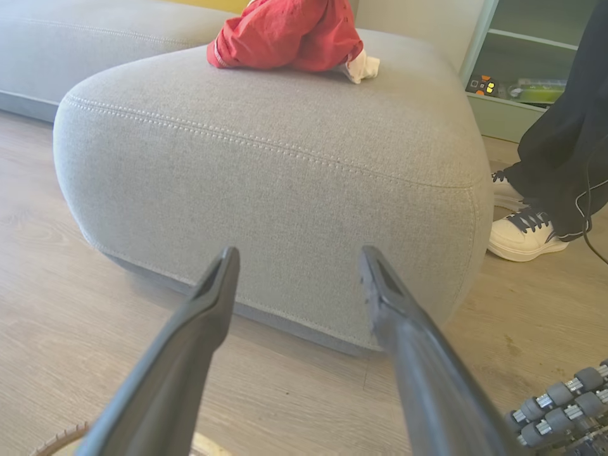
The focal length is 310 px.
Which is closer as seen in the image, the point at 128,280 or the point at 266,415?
the point at 266,415

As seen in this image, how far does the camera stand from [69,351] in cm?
46.6

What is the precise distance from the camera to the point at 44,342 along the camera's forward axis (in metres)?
0.471

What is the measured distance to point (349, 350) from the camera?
43.3 centimetres

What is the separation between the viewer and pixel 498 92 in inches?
55.19

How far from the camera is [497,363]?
53.1 cm

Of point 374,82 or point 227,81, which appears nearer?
point 227,81

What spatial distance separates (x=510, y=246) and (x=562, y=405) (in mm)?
498

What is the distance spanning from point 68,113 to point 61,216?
433mm

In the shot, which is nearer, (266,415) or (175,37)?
(266,415)

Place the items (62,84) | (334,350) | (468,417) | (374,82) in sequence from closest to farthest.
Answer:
1. (468,417)
2. (374,82)
3. (334,350)
4. (62,84)

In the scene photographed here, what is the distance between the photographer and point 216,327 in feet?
0.288

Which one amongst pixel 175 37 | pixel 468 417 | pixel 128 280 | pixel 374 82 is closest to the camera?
pixel 468 417

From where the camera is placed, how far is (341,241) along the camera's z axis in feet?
1.031

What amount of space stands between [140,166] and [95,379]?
0.315 meters

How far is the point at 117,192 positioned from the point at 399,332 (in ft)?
1.329

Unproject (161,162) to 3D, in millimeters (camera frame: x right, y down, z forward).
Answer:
(-158, -72, 343)

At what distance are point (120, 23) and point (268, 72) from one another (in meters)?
0.639

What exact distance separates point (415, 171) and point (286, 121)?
138 millimetres

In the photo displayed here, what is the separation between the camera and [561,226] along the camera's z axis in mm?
723

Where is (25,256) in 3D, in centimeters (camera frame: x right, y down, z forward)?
(-54.0, 5.6, 59.5)

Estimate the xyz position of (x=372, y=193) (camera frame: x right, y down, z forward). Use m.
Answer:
(0.064, -0.032, 0.291)

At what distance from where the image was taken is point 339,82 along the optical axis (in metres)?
0.385
